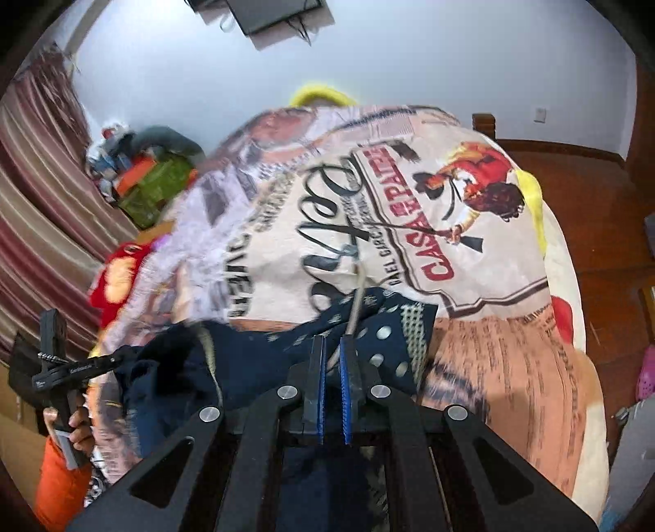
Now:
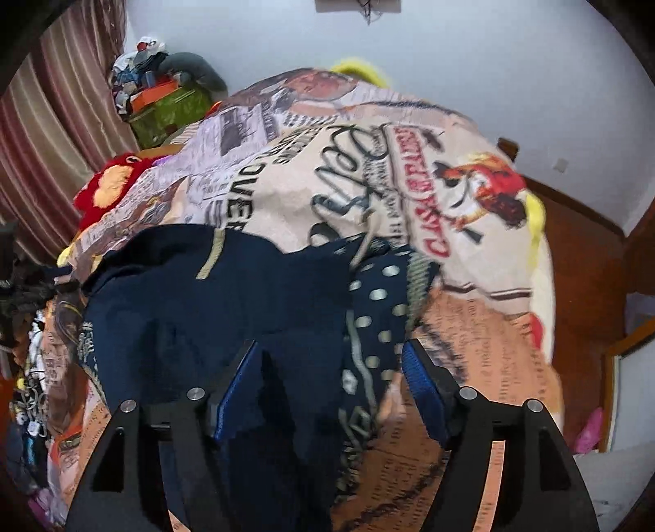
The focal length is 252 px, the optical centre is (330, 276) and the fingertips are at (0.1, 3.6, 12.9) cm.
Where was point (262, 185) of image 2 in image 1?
[252, 258]
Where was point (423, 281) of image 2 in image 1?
[420, 331]
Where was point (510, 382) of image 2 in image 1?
[537, 399]
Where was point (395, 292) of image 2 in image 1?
[393, 353]
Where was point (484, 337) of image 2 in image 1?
[502, 359]
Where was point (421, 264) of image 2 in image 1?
[414, 314]
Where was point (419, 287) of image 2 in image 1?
[419, 337]
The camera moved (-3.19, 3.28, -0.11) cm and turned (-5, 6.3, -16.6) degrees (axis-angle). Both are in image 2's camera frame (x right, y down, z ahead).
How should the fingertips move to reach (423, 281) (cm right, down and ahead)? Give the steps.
Match in image 1: (420, 331)
Lens distortion: small
Without the rotation = (420, 331) rotated by (5, -6.3, 16.6) degrees = (374, 326)
Parallax in x = 374 − 423 = -49 px
Pixels from centre = 374 − 330 = 44 px
Depth = (focal length × move right − pixels from centre × move ahead) ÷ parallax = (252 × (-3.19) − 44 × (-0.11)) ÷ (-49) = (-803.88 − (-4.84)) ÷ (-49) = -799.04 ÷ (-49) = 16.3 cm
Right of the camera ≈ 6.3 cm
Down from the camera ≈ 0.4 cm
From the fingertips = (right, down, depth) − fingertips = (6.3, 0.4, 16.3) − (0.1, 3.6, 12.9) = (6.2, -3.2, 3.4) cm
Is that point where the fingertips would close? no
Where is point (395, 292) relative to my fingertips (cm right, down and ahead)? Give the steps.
Match in image 1: (393, 353)
Lens distortion: small
Without the rotation = (393, 353) rotated by (5, -6.3, 16.6) degrees = (343, 339)
Parallax in x = 343 − 395 = -52 px
Pixels from centre = 343 − 330 = 13 px
Depth = (focal length × move right − pixels from centre × move ahead) ÷ parallax = (252 × (-3.19) − 13 × (-0.11)) ÷ (-52) = (-803.88 − (-1.43)) ÷ (-52) = -802.45 ÷ (-52) = 15.4 cm
Right of the camera = (x − centre x) × depth ÷ focal length = (395 − 330) × 15.4 ÷ 252 = 4.0 cm
Down from the camera = (y − centre y) × depth ÷ focal length = (292 − 276) × 15.4 ÷ 252 = 1.0 cm
From the fingertips = (right, down, depth) − fingertips = (4.0, 1.0, 15.4) − (0.1, 3.6, 12.9) = (3.9, -2.6, 2.5) cm
Is that point where the fingertips would close? no
